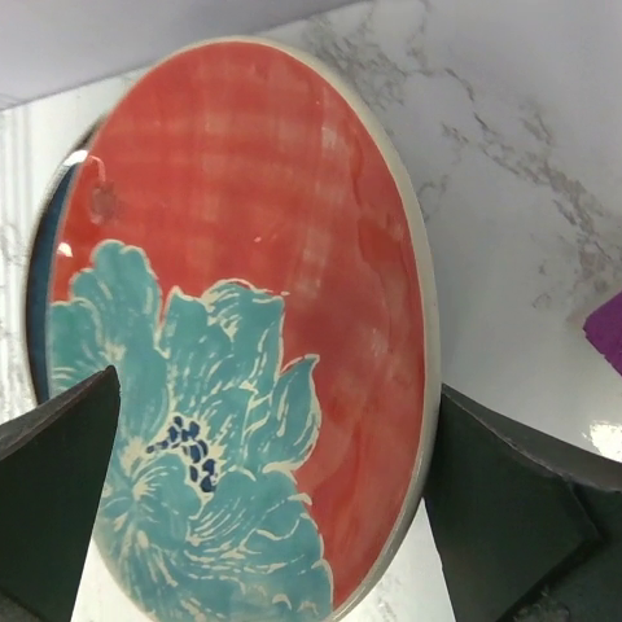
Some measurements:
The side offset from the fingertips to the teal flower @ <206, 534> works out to 0.8 in to the left.
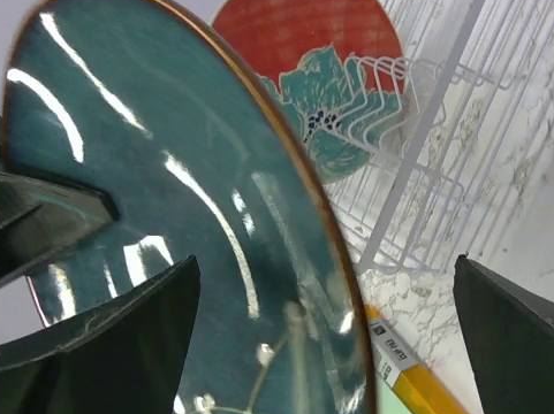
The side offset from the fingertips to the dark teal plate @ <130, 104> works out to 2.5 in to the left.
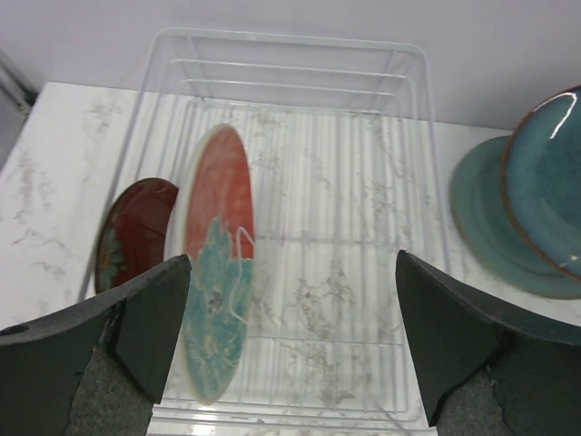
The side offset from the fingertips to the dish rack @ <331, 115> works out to 2.1 in to the right.
